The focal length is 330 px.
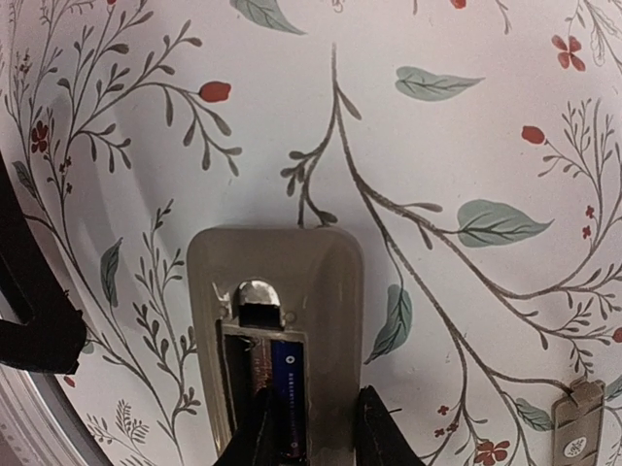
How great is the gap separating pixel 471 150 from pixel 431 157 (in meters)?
0.01

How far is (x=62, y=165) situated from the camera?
111 millimetres

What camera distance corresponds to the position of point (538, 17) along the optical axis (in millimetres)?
76

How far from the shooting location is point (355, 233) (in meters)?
0.10

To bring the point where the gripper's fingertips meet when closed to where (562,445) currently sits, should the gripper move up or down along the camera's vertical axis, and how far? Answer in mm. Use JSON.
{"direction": "down", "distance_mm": 33}

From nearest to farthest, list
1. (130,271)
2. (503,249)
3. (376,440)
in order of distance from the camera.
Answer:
(376,440)
(503,249)
(130,271)

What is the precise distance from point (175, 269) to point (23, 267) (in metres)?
0.05

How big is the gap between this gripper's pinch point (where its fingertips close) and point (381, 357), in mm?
24

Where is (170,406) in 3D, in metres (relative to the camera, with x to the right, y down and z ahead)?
(-0.058, 0.072, 0.114)

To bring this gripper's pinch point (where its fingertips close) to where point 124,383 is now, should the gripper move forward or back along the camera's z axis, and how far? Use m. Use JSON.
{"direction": "forward", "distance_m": 0.024}

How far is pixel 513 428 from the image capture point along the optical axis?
9.2 centimetres

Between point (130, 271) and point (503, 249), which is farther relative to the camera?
point (130, 271)

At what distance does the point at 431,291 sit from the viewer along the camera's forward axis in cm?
9.3

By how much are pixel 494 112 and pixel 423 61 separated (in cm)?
2.6

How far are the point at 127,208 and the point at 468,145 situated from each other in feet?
0.38

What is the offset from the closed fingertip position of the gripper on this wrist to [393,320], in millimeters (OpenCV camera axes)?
(23, -25, 2)

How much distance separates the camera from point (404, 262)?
93mm

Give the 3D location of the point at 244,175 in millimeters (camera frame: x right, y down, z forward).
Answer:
(-21, -17, 98)

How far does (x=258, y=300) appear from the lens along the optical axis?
0.08 meters

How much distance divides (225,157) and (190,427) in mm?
108

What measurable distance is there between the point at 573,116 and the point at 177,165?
0.13 m

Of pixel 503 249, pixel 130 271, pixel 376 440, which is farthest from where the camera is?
pixel 130 271

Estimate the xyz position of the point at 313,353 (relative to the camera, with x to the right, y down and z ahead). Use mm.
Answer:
(0, 31, 80)

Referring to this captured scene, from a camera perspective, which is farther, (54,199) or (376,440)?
(54,199)

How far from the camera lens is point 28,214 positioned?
119 millimetres

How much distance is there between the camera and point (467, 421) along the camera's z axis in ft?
0.31

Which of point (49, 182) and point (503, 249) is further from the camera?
point (49, 182)
